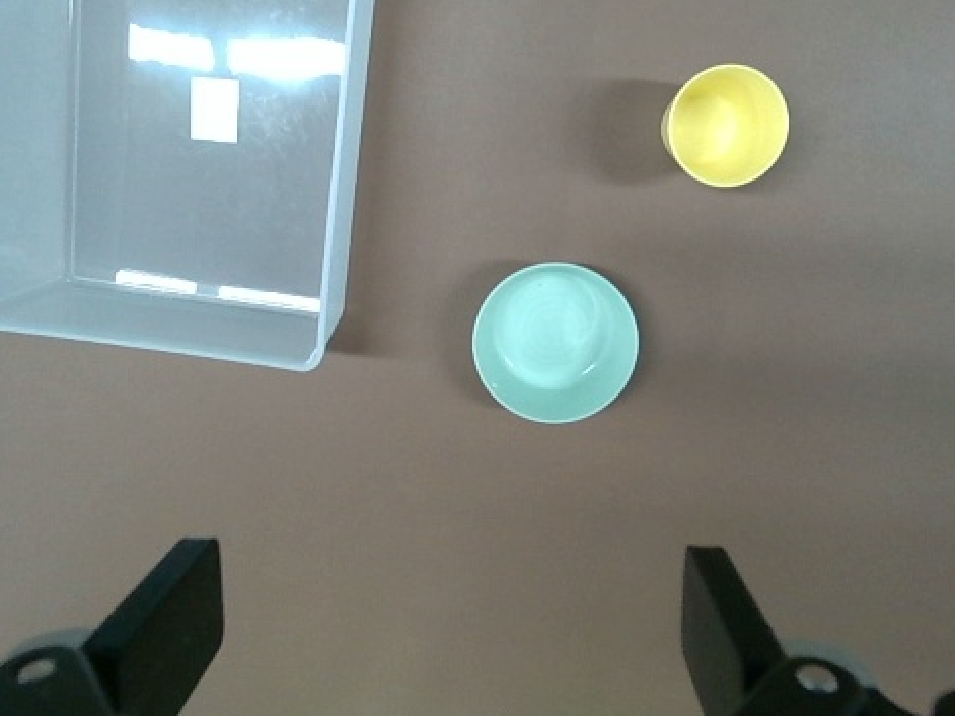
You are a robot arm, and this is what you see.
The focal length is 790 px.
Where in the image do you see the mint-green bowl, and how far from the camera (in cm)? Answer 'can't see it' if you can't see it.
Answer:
556,341, 61.0 centimeters
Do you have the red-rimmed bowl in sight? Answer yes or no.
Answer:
no
